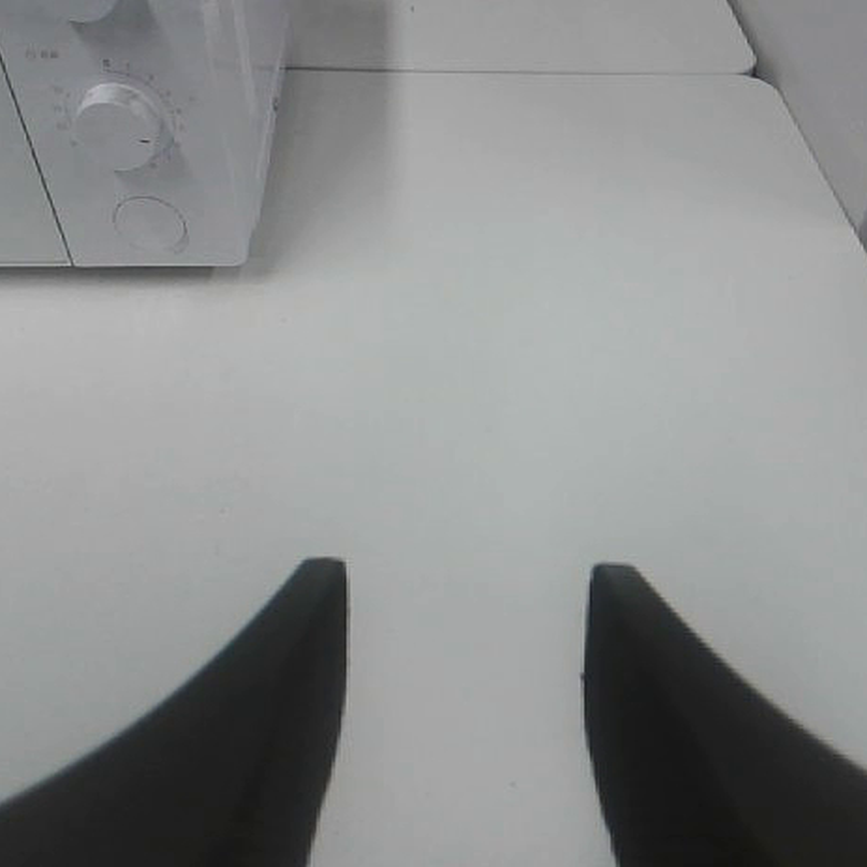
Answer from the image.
| estimated width of the round button @ (150,221) | 36 mm |
| depth at the round button @ (150,221) | 491 mm |
